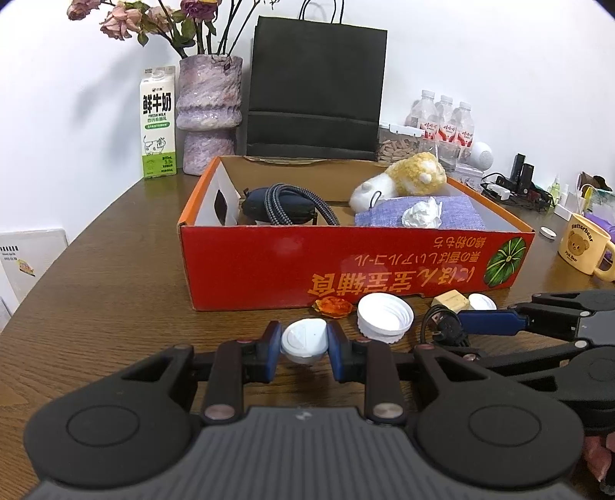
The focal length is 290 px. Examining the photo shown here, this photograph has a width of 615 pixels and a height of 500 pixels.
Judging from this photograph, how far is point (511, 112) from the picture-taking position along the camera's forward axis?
2.066ft

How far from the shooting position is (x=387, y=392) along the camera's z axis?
0.220ft

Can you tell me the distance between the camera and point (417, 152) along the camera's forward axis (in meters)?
0.57

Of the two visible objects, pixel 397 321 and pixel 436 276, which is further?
pixel 436 276

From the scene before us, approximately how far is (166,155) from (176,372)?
0.56 meters

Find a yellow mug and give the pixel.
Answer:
[580, 246]

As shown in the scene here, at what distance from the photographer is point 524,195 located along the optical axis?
0.69 metres

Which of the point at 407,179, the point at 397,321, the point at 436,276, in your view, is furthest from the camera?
the point at 407,179

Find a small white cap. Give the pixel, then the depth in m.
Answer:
[304, 340], 0.141 m

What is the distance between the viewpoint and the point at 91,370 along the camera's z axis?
0.14 metres

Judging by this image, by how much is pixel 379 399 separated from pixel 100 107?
78.9 centimetres

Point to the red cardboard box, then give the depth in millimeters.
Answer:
(346,265), 203 millimeters

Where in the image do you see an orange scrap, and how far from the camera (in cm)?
(333, 307), 20.8 cm

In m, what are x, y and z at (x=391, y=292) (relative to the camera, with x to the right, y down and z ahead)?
(0.071, 0.029, 0.226)

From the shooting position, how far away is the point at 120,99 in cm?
50.3

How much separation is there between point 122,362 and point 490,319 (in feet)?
0.84

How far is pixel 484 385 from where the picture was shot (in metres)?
0.06

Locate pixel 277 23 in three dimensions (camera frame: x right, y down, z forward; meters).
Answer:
(-0.052, -0.438, 0.405)

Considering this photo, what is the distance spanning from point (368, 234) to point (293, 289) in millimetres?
66

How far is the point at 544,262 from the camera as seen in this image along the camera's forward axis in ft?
1.10

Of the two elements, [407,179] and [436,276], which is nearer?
[436,276]
